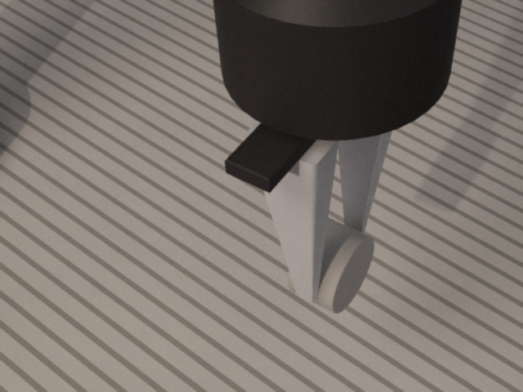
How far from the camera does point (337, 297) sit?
30.9cm

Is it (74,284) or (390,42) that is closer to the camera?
(390,42)

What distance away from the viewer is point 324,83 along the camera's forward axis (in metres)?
0.205

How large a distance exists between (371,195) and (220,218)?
0.171 m

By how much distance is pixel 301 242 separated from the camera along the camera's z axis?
0.272m

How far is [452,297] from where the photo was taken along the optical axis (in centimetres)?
43.1

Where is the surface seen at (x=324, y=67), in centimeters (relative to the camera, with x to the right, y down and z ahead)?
(1.6, -3.3, 20.1)

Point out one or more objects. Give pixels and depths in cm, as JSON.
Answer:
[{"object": "cylinder", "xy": [341, 266], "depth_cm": 30.1}]

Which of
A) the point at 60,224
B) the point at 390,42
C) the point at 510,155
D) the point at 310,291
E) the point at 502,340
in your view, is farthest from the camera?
the point at 510,155

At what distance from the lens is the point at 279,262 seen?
17.49 inches

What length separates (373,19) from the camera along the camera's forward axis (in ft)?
0.628

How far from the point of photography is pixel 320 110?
21.2 centimetres

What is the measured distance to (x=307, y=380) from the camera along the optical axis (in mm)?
397

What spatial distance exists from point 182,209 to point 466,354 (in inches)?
7.12

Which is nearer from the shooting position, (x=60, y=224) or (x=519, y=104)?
(x=60, y=224)

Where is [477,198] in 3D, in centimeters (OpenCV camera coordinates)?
(13.2, 0.1, 47.8)

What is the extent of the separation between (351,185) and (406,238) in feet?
0.527

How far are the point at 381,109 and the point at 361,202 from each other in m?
0.100
